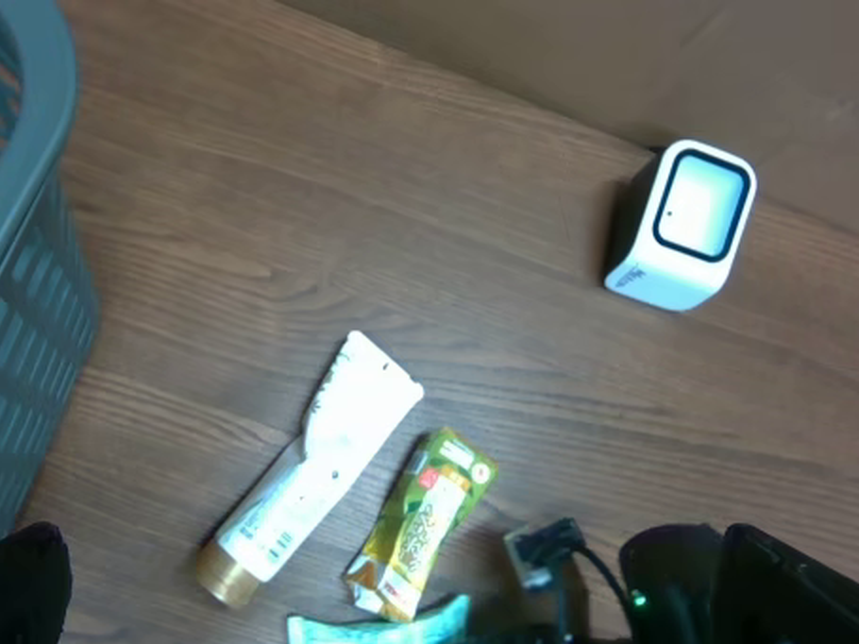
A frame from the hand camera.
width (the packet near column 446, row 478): 2.1 in
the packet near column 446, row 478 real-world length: 5.5 in
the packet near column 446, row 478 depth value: 17.4 in
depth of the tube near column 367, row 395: 18.3 in
